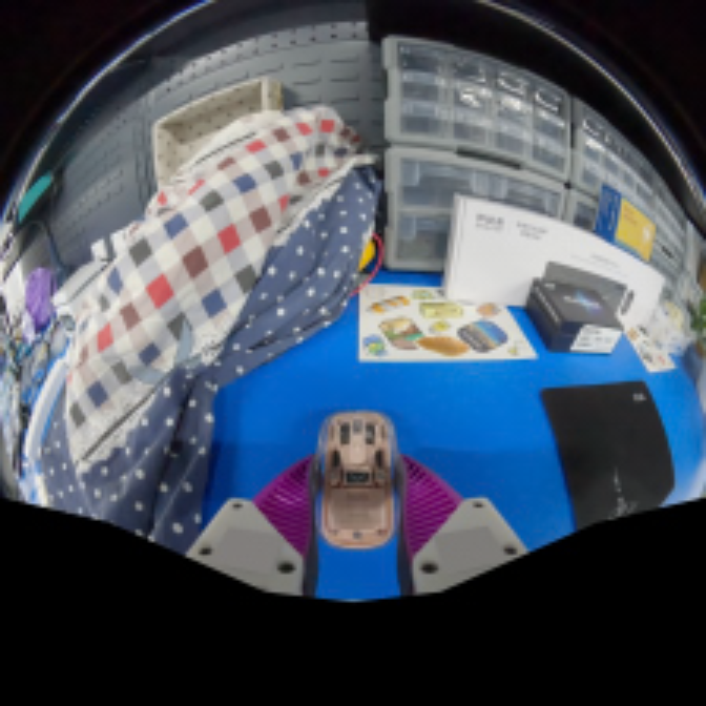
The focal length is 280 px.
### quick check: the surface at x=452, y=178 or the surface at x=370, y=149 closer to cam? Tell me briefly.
The surface at x=452, y=178 is closer to the camera.

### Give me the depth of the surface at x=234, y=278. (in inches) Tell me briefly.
About 8.6 inches.

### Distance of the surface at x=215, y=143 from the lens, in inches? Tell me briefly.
I'd estimate 9.9 inches.

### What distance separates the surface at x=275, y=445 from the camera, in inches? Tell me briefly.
Roughly 8.4 inches from the viewpoint.

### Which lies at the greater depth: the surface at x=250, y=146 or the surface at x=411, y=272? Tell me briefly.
Farther: the surface at x=411, y=272

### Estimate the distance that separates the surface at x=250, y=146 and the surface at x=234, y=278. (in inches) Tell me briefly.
Roughly 5.7 inches.

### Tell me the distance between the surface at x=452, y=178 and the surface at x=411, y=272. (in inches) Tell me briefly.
Close to 6.5 inches.

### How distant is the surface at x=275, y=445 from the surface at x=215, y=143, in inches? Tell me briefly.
About 15.0 inches apart.

